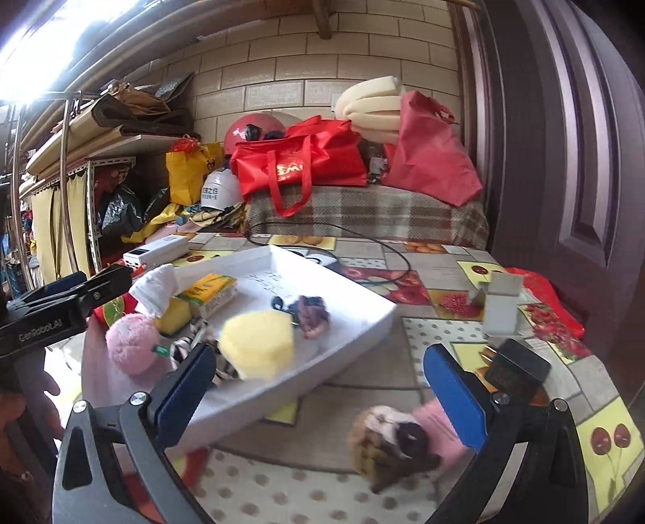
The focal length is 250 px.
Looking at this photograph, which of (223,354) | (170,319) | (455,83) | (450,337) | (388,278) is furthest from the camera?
(455,83)

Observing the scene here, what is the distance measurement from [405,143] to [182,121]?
0.953 m

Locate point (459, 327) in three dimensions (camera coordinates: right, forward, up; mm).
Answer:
(182, 281, -70)

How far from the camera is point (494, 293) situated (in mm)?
258

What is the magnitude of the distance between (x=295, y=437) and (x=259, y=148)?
28.82 inches

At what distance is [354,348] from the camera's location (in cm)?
21.2

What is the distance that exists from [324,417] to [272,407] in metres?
0.042

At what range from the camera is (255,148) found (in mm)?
669

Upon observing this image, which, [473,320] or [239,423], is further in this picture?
[473,320]

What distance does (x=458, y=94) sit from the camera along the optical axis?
0.726 meters

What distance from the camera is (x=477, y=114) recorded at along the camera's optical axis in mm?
581

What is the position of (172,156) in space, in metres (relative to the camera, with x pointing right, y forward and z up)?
(-0.532, 0.712, 0.424)

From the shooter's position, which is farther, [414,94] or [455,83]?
[455,83]

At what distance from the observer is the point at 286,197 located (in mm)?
681

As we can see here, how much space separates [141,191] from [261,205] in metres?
0.626

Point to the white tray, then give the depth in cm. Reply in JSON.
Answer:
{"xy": [354, 322], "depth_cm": 28.1}

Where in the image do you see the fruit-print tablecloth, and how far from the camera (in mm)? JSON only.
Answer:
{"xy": [443, 322], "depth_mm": 293}

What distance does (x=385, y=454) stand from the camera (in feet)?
0.371

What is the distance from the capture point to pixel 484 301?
306mm
